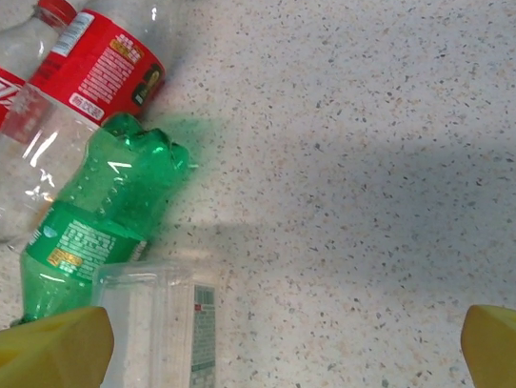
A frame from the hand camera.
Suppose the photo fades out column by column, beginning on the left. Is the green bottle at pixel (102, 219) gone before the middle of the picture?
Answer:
yes
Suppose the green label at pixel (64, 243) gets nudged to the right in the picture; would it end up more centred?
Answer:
yes
